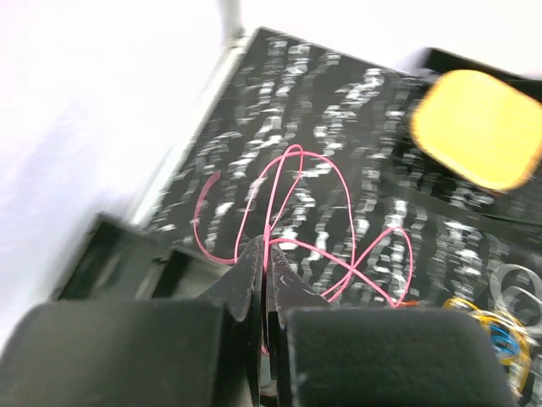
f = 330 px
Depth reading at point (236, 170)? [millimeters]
602

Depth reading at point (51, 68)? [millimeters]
363

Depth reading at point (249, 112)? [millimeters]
639

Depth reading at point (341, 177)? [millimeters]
595

